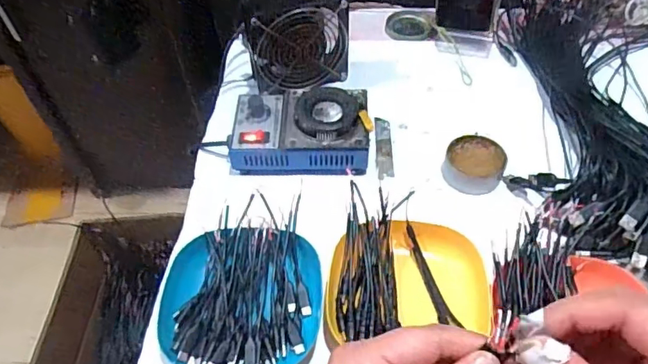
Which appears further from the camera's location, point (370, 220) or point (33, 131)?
point (33, 131)

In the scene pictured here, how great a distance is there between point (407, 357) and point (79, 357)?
2.530ft

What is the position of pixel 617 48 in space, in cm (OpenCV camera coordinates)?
(38.5, -17.5, 67.6)

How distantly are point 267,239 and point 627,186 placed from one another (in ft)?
1.127

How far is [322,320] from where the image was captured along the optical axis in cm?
45.0

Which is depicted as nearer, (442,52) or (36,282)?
(442,52)

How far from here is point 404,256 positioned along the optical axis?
49.5 centimetres

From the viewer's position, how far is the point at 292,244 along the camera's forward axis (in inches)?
19.07

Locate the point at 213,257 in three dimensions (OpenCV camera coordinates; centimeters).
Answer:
(-10.3, 7.1, 48.4)

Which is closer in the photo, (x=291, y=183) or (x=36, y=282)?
(x=291, y=183)

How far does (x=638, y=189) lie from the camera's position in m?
0.482

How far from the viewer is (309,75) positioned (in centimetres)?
64.6

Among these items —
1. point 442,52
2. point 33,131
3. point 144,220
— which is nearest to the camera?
point 442,52

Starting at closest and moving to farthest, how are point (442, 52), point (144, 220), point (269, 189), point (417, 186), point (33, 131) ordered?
point (269, 189) → point (417, 186) → point (442, 52) → point (144, 220) → point (33, 131)

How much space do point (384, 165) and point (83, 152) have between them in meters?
0.831

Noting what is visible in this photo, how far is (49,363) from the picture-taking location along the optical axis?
80.0 cm

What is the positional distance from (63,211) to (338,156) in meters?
0.884

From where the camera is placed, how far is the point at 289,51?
61.6cm

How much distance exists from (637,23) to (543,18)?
0.402ft

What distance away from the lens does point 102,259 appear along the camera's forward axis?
0.897m

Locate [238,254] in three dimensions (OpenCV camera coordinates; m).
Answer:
(-0.079, 0.068, 0.481)

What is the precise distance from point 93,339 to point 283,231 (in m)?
0.557

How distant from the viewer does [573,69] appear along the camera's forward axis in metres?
0.656
